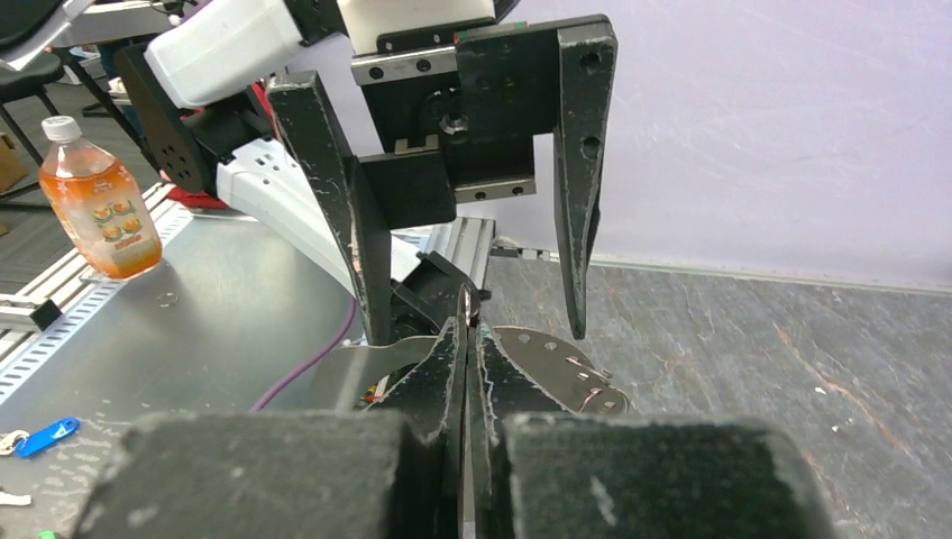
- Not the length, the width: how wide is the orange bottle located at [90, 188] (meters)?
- Around 0.09 meters, I'd say.
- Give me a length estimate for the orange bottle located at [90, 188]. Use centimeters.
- It's about 20 centimeters long.
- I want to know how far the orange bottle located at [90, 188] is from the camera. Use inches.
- I'd estimate 22 inches.
